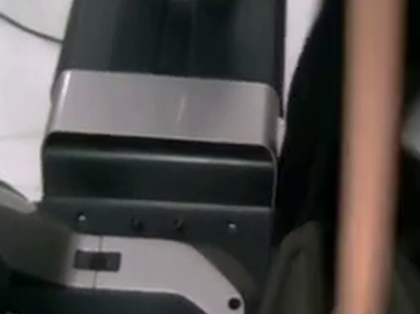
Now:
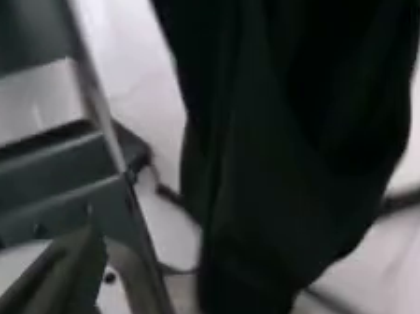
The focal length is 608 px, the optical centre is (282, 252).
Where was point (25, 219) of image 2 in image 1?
[172, 213]
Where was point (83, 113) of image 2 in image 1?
[264, 140]
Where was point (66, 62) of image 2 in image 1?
[265, 88]
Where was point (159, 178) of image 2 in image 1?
hidden
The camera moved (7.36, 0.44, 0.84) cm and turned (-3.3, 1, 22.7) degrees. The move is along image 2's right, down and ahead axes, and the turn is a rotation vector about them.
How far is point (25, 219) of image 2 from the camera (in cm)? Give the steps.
In image 1: (172, 213)
Lens distortion: small
Corrected for the turn = (172, 213) rotated by (3.3, -1, -22.7) degrees = (147, 226)
Shift in x = 147 − 25 = 122 px
Pixels from centre = 147 − 282 = -135 px
Depth = (focal length × move right − pixels from centre × move ahead) ÷ shift = (608 × 7.36 − (-135) × 0.84) ÷ 122 = (4474.88 − (-113.4)) ÷ 122 = 4588.28 ÷ 122 = 37.6 cm
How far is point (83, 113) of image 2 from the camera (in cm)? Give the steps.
In image 1: (264, 140)
Lens distortion: small
Corrected for the turn = (264, 140) rotated by (3.3, -1, -22.7) degrees = (204, 122)
Shift in x = 204 − 83 = 121 px
Pixels from centre = 204 − 282 = -78 px
Depth = (focal length × move right − pixels from centre × move ahead) ÷ shift = (608 × 7.36 − (-78) × 0.84) ÷ 121 = (4474.88 − (-65.52)) ÷ 121 = 4540.4 ÷ 121 = 37.5 cm
